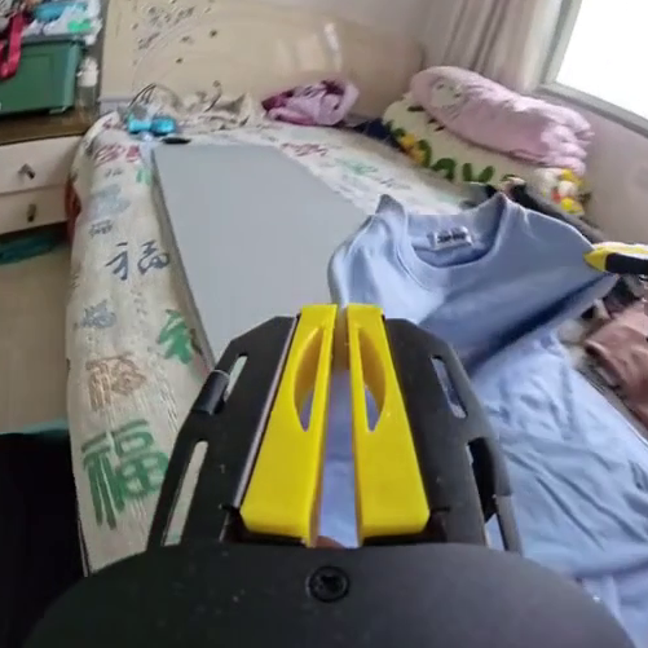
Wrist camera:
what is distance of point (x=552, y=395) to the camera The camera is separated from point (x=552, y=395) by 0.50 metres.
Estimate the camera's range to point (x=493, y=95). In this image, the depth of point (x=493, y=95) is roughly 1.34 metres.
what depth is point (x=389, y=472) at In camera coordinates, point (x=389, y=472) has a depth of 0.07 metres.
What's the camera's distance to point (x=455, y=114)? The estimated depth of point (x=455, y=114) from the camera is 1.47 metres.
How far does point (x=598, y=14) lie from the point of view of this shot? The z-distance from the camera to point (x=598, y=14) is 1.29 metres.
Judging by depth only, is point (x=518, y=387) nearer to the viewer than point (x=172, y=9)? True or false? true
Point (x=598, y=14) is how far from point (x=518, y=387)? The segment joining point (x=518, y=387) and point (x=598, y=14) has a length of 2.53 metres.
